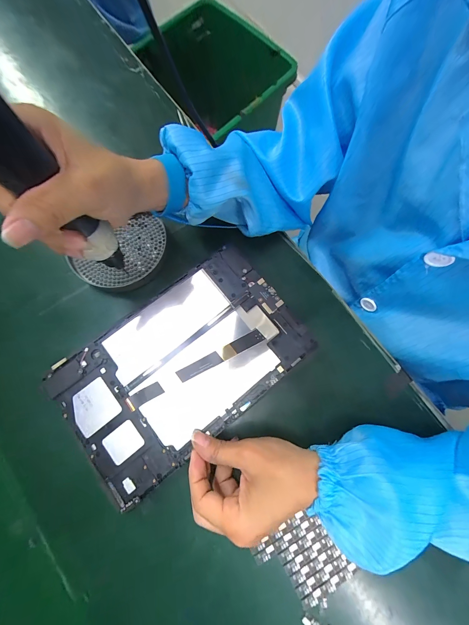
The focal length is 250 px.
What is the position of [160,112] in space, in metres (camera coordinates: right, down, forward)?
(-0.106, -0.286, 0.361)

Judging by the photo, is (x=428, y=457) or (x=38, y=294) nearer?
(x=428, y=457)

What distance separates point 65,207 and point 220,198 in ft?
0.388

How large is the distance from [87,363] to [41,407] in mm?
73

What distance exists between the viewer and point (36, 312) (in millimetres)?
284

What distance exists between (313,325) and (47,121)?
0.278 metres

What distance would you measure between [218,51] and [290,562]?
978 millimetres

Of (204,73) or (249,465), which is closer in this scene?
(249,465)

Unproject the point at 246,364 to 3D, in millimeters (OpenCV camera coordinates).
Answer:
(12, 52, 255)

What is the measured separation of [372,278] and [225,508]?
10.33 inches

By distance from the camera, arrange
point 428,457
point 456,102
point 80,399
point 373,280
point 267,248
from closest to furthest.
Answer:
point 456,102 < point 428,457 < point 80,399 < point 373,280 < point 267,248

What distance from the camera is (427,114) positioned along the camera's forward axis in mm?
187

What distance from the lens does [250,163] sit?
23.4 cm

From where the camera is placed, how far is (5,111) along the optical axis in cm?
12.9

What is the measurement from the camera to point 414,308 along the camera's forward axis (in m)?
0.260

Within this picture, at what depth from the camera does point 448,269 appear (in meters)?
0.207

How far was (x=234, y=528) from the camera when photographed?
7.08 inches

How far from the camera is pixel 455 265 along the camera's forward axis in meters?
0.200

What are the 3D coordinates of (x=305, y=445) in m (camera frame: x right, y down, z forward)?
(0.071, 0.133, 0.254)

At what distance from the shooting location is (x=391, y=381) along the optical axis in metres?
0.275

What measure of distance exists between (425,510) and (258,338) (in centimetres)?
17.8

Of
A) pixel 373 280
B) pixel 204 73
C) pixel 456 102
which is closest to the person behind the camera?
pixel 456 102

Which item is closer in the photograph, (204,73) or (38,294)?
(38,294)
